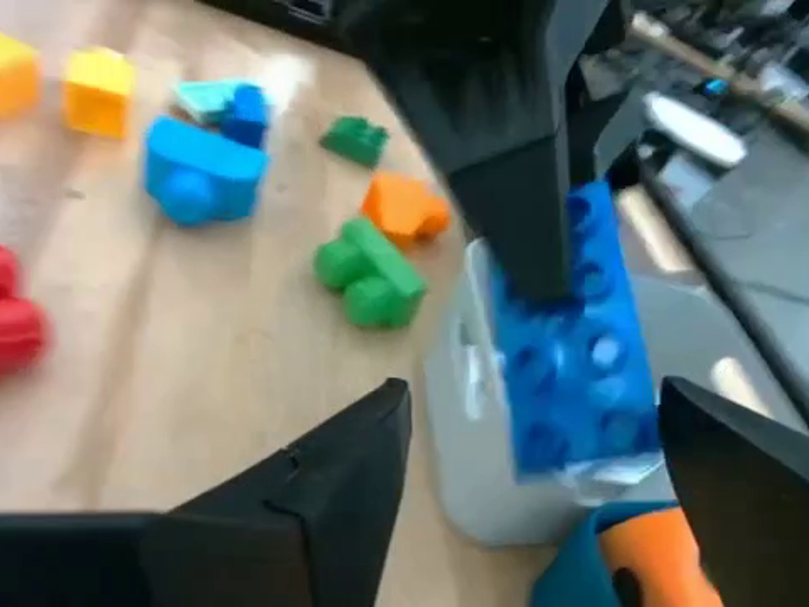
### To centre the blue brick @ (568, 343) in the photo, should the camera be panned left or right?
right

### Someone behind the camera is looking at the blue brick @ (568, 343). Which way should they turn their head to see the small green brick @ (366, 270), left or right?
left

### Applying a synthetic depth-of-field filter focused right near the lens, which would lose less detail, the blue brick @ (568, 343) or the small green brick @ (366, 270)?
the blue brick

